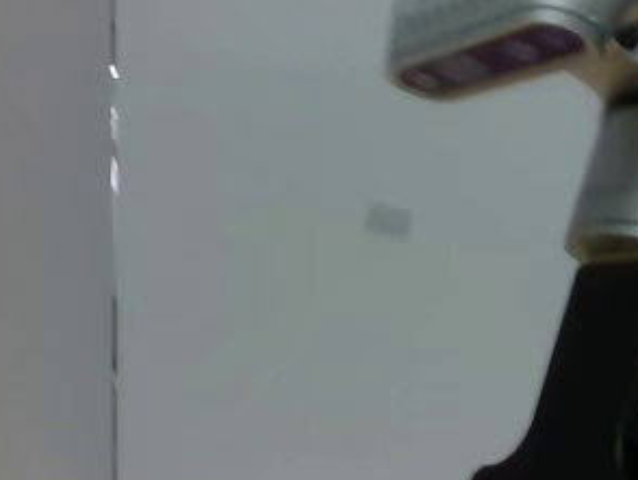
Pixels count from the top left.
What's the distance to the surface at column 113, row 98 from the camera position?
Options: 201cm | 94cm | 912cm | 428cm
94cm
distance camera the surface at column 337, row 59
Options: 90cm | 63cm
90cm
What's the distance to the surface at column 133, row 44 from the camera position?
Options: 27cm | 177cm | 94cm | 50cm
94cm
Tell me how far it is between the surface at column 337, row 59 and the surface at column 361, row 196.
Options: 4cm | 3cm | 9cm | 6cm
9cm
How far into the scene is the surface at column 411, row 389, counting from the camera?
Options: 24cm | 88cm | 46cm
88cm
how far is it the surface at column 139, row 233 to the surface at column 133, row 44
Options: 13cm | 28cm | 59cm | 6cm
13cm
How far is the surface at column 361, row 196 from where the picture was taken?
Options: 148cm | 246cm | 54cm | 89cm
89cm
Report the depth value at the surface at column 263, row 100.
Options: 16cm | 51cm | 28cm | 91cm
91cm
